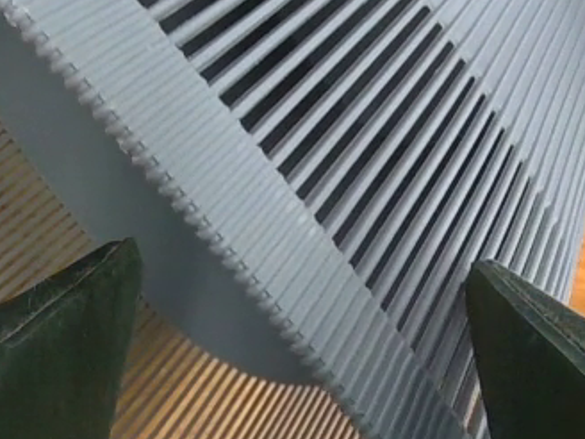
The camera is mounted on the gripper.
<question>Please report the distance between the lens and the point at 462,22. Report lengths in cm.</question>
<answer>18.1</answer>
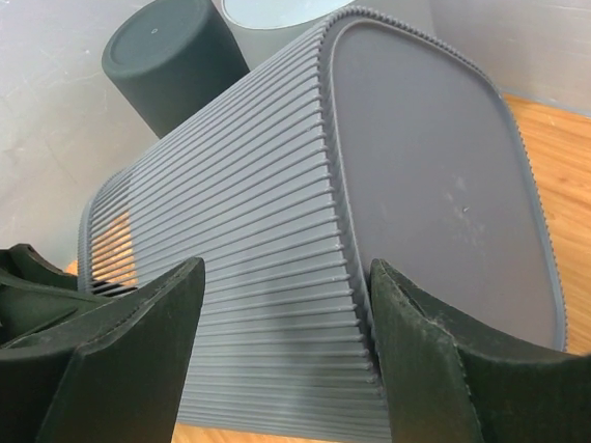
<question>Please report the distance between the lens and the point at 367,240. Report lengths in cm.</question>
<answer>15.1</answer>
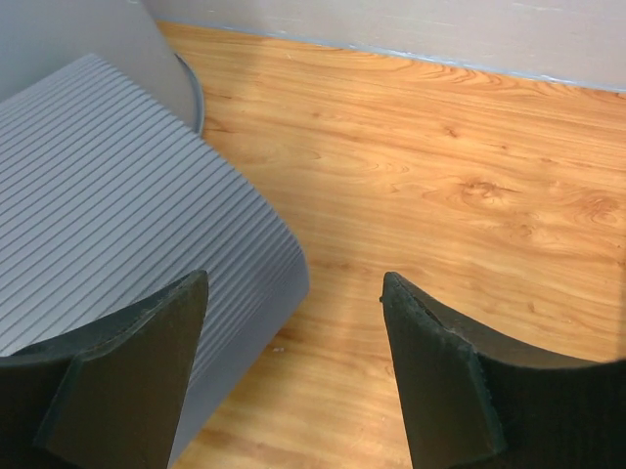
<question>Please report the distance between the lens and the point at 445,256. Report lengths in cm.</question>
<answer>36.9</answer>
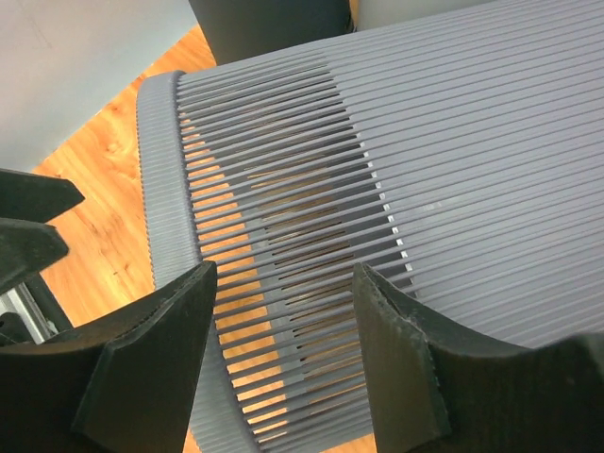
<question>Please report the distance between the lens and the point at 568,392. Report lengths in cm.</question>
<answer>3.7</answer>
